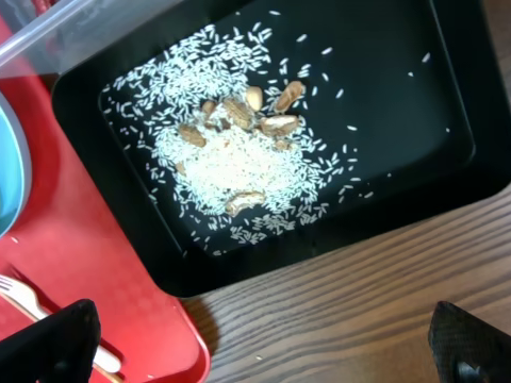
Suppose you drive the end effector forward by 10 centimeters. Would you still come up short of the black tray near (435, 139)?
Yep
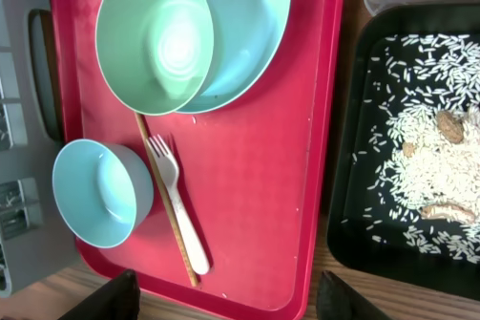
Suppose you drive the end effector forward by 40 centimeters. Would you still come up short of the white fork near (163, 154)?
Nope
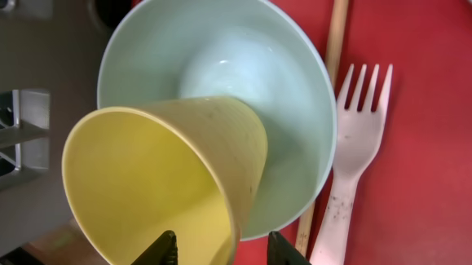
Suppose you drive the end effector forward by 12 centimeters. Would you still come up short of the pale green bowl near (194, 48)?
Nope
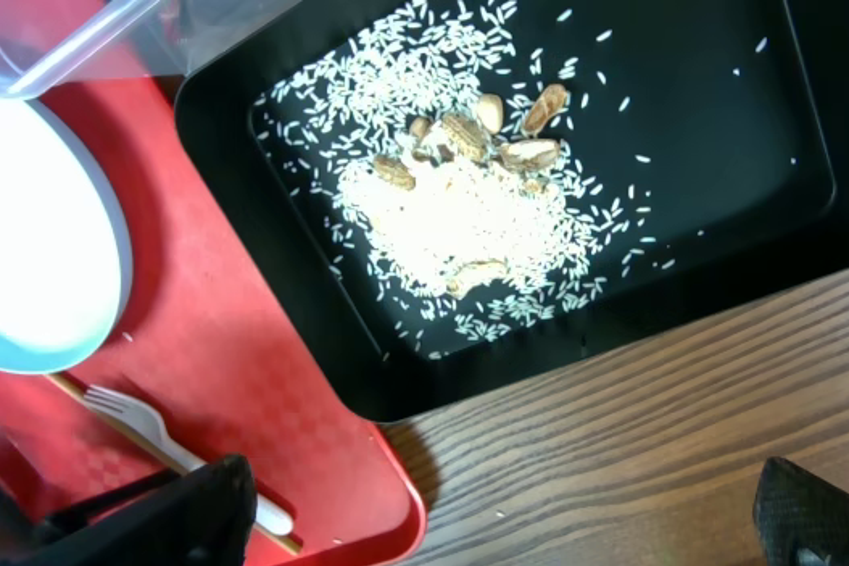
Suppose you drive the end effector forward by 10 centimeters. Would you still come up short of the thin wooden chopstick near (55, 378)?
Yep
